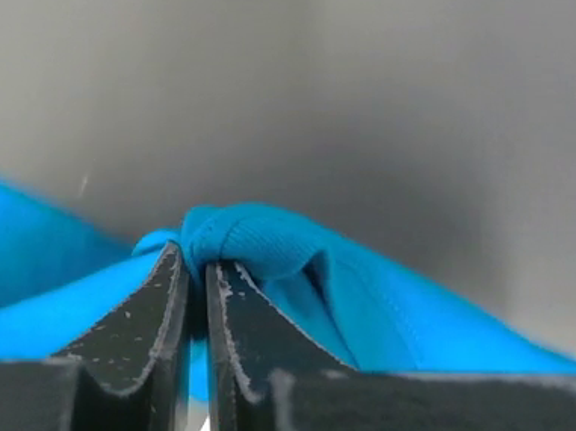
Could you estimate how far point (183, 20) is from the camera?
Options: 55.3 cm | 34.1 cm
34.1 cm
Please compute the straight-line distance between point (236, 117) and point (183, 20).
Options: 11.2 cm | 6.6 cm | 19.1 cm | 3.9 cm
6.6 cm
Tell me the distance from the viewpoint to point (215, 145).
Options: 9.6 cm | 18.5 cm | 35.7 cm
35.7 cm
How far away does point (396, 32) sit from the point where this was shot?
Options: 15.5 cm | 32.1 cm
32.1 cm
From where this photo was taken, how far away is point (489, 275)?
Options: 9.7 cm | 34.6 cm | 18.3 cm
34.6 cm
